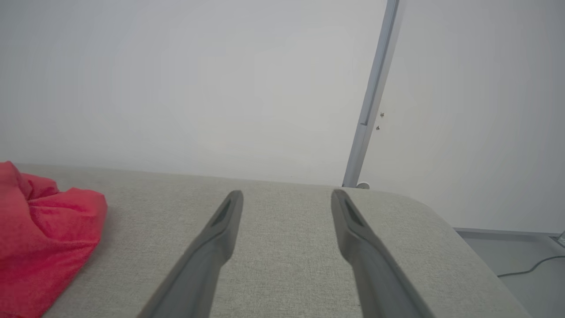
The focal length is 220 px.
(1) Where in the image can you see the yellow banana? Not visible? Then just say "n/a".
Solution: n/a
